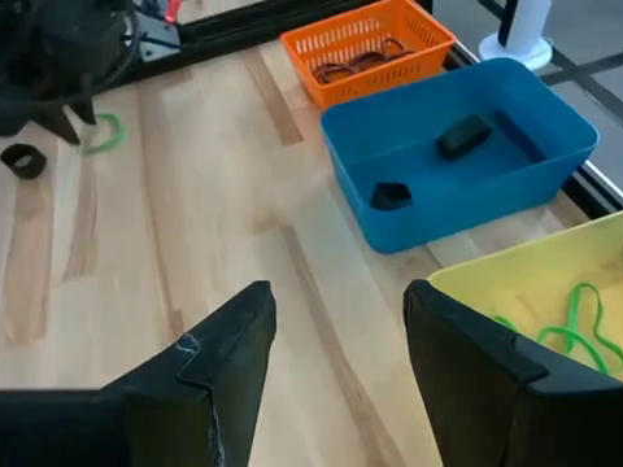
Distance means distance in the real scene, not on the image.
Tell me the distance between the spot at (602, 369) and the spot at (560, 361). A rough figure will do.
roughly 25 centimeters
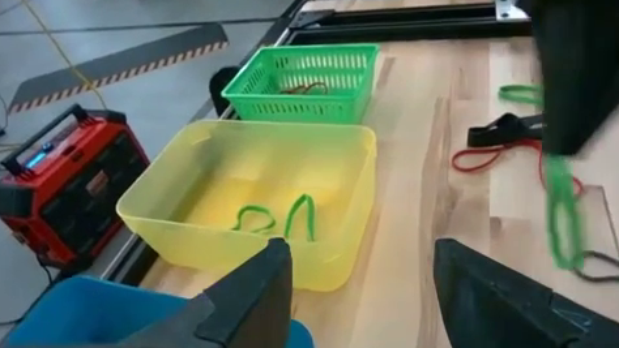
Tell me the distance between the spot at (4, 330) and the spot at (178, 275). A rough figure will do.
roughly 148 centimeters
